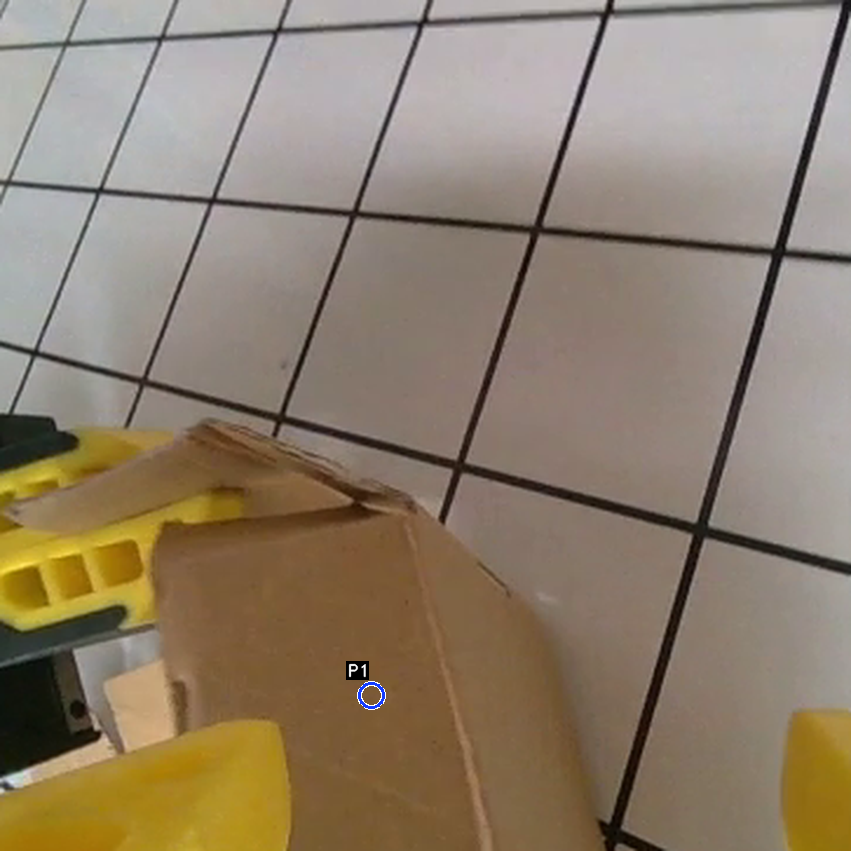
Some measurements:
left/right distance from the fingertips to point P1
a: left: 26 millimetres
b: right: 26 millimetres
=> a
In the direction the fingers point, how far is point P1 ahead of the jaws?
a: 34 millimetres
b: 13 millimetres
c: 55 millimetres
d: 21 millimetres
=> c
